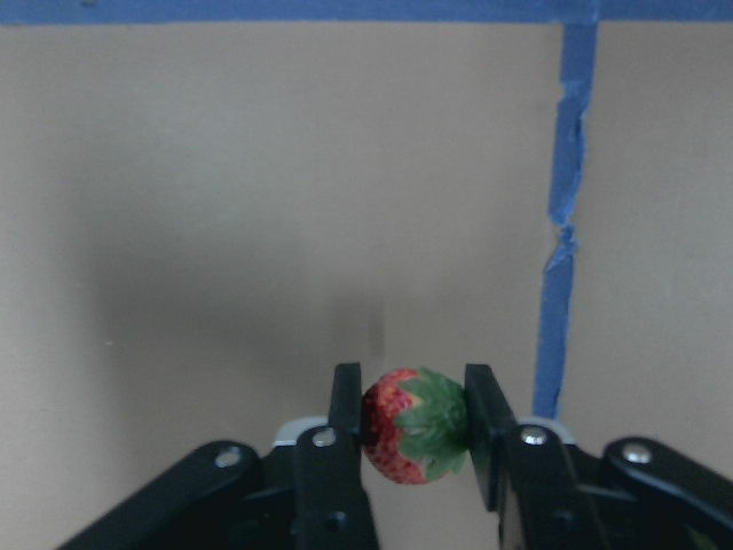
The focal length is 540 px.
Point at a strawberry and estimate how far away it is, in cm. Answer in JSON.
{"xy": [414, 409], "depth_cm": 14.4}
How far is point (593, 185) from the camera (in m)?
0.164
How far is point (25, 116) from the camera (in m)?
0.156
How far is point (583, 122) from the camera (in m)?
0.158
